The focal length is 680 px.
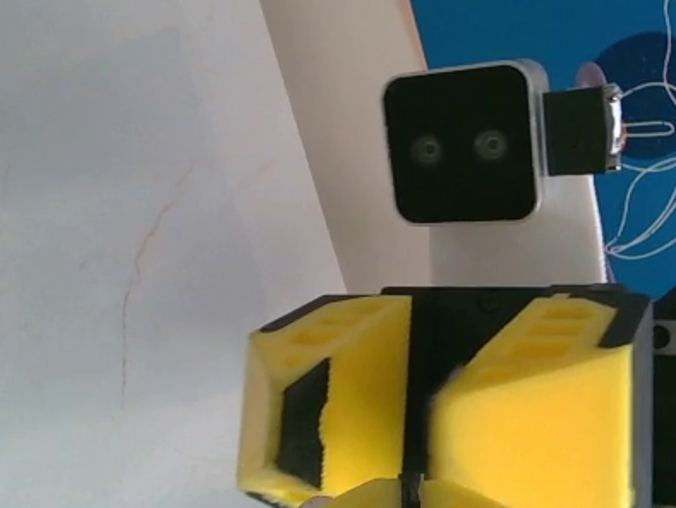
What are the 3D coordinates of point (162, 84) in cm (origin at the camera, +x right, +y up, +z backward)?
(-12.0, 11.6, -47.7)

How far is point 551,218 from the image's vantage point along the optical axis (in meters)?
0.180

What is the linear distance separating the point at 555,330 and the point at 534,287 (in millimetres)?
46

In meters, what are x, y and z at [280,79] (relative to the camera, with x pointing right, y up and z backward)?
(-0.053, 0.162, -0.640)

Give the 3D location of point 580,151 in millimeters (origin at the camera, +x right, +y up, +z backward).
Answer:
(64, 27, -173)

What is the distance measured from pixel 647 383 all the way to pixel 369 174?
1.847 feet

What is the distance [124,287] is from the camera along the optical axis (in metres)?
0.403

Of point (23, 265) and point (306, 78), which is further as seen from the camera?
point (306, 78)

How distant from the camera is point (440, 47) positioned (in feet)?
2.076

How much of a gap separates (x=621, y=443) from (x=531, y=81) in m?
0.099

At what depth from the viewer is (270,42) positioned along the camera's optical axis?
638 millimetres

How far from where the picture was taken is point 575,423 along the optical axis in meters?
0.104

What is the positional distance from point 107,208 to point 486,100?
0.941 feet

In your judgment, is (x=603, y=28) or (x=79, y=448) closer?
(x=79, y=448)

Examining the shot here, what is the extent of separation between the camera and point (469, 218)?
18.4 cm

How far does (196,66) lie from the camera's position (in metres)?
0.519

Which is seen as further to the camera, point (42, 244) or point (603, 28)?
point (603, 28)

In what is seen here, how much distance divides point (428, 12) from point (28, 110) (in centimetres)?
38.9

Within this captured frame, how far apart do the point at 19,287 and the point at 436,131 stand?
244 mm

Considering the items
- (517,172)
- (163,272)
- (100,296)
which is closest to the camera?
(517,172)

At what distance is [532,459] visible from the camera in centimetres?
10.2

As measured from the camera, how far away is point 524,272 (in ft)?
0.600

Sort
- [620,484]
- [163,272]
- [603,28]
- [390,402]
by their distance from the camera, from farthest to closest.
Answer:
[603,28] > [163,272] > [390,402] > [620,484]
